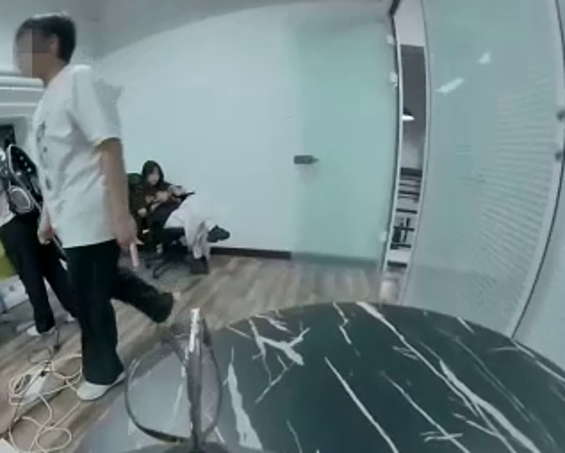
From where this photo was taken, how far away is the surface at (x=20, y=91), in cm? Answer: 175.7 centimetres.
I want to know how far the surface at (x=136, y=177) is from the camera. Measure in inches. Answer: 100.1 inches.
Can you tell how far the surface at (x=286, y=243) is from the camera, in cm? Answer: 284.3 centimetres.
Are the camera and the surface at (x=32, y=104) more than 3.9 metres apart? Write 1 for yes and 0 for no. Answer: 0
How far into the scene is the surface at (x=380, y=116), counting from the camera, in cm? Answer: 249.9 centimetres.
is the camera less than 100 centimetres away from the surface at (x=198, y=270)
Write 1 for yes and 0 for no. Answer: 0
